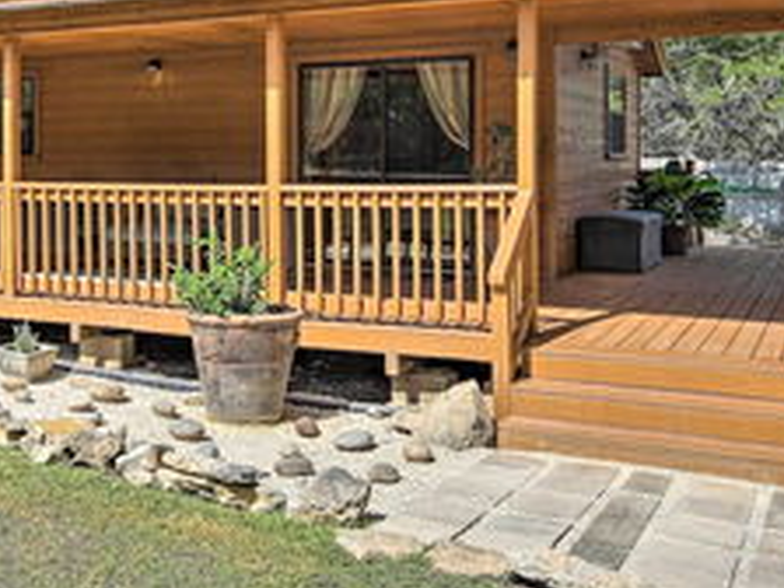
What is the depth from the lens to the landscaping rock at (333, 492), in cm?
439.8
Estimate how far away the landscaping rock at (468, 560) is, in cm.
384.6
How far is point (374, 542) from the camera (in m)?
4.021
